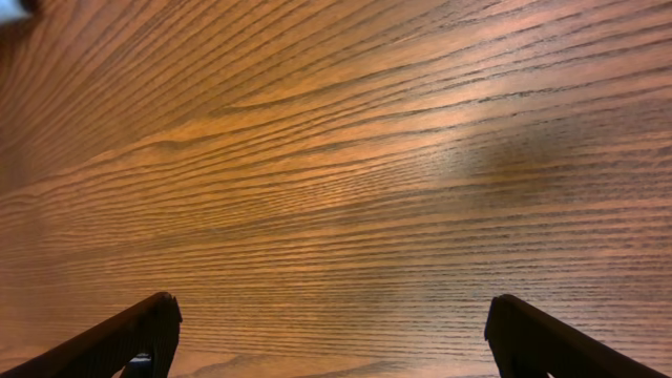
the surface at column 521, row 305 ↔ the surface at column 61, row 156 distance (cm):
36
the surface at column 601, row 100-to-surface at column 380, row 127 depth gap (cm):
4
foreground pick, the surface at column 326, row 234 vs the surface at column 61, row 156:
surface at column 326, row 234
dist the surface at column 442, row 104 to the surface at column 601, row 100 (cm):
6
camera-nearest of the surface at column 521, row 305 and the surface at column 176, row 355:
surface at column 521, row 305
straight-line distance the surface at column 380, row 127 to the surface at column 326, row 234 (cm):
7
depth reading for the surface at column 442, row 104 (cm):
16
